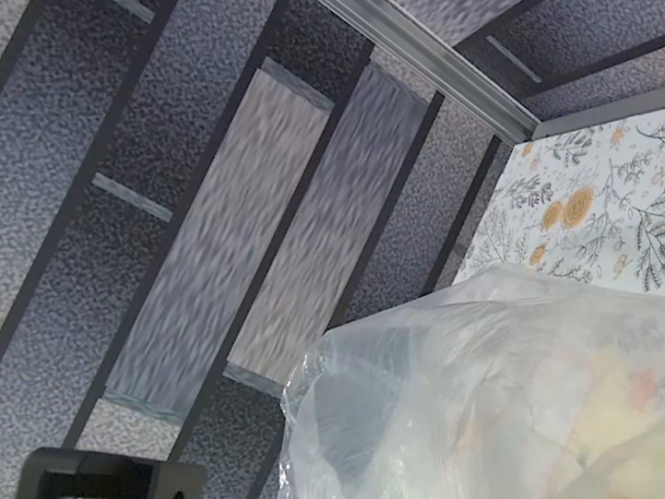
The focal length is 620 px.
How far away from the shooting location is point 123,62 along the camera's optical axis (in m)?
0.697

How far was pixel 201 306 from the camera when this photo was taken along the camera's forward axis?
0.712 m

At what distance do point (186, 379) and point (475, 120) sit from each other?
0.431 meters

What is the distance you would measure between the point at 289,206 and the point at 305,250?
0.047 m

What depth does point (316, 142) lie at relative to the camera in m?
0.732

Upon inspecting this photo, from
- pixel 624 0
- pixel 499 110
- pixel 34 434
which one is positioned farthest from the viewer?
pixel 499 110

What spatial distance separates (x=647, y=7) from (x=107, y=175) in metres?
0.516

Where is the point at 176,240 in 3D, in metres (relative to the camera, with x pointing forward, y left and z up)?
(0.708, 0.148, 0.002)

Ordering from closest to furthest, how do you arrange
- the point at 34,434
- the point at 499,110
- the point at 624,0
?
the point at 624,0 < the point at 34,434 < the point at 499,110

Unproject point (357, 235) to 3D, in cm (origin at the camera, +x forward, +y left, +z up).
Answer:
(74.4, -3.5, 1.2)

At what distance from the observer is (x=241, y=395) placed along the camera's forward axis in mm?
720

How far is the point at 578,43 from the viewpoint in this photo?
57.9cm

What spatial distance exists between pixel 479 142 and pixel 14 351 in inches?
20.76

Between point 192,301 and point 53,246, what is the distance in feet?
0.415

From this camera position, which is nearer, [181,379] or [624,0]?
[624,0]

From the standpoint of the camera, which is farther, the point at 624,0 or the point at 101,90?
the point at 101,90

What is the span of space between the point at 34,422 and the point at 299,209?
1.060 feet

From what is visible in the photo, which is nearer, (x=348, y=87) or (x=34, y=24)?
(x=34, y=24)

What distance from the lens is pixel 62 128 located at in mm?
688

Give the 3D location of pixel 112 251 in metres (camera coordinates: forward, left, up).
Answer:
(0.696, 0.203, -0.009)

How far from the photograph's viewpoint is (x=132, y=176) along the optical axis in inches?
27.54

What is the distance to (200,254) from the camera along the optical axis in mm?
711

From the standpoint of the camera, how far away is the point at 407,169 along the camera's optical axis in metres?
0.752
